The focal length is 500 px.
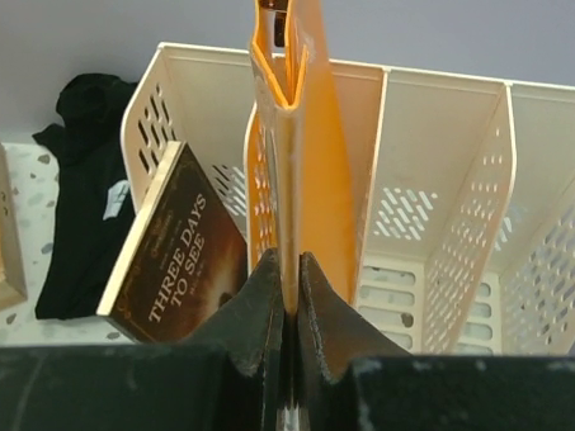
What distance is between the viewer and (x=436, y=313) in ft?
1.561

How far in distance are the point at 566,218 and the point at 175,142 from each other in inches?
12.38

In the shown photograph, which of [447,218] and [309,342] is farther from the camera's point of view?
[447,218]

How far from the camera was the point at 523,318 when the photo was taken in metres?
0.461

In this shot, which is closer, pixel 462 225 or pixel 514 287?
pixel 462 225

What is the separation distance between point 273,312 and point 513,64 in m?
0.525

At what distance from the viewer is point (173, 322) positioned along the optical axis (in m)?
0.384

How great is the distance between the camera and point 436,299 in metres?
0.484

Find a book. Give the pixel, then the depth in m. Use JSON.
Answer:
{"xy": [174, 252], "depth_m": 0.379}

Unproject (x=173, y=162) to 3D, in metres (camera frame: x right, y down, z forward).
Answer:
(-0.085, -0.039, 0.372)

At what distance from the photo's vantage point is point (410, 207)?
1.510ft

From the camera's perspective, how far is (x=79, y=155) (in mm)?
613

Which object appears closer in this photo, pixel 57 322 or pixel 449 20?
pixel 449 20

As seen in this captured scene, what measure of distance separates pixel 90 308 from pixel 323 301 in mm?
472

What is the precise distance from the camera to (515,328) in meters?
0.474

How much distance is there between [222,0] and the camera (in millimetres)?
500

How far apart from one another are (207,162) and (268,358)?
398mm

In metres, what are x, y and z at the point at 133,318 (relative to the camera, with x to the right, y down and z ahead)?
(-0.103, 0.069, 0.336)
